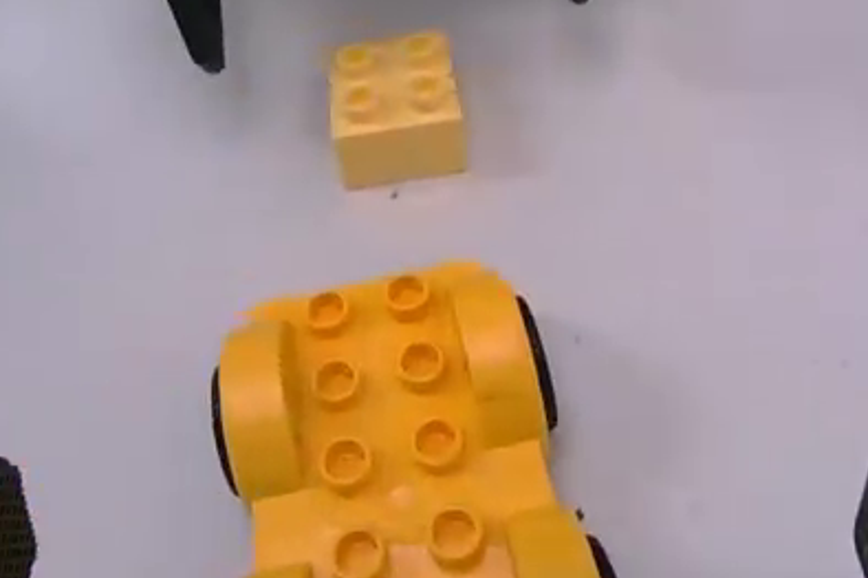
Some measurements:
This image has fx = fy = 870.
Subtracting the camera distance of the toy vehicle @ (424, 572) from that of the block @ (395, 102), is the result positive or negative?
a) positive b) negative
Answer:
a
Reading the image line by line, starting at the top like a page of text, which of the block @ (395, 102) or the toy vehicle comes earlier?
a) the block b) the toy vehicle
Answer:
a
